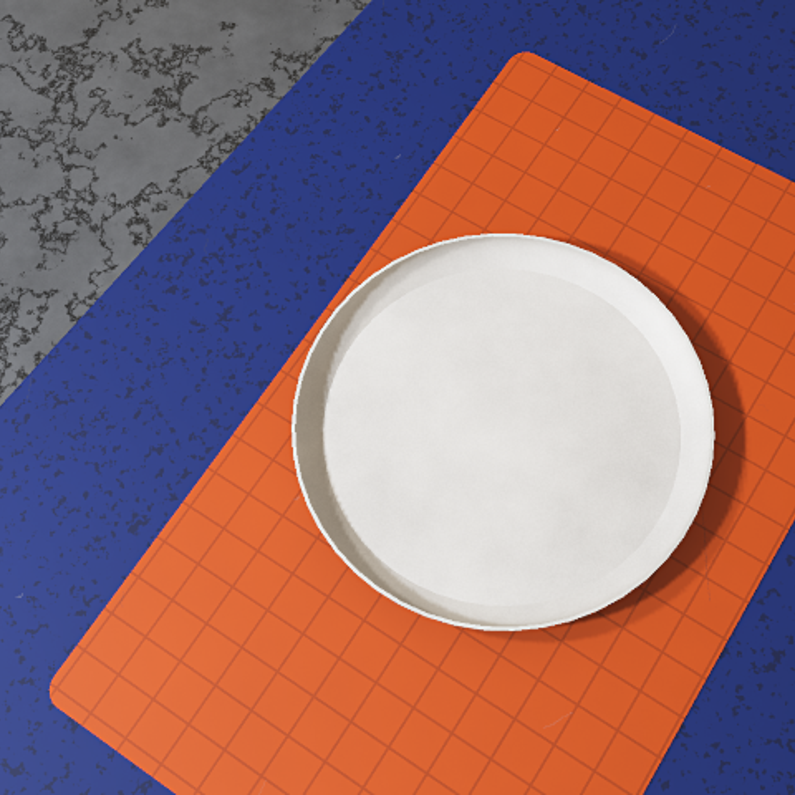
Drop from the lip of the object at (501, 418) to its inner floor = 0.01 m
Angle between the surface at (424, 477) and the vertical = 90°
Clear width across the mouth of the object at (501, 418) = 0.16 m
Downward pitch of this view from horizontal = 69°
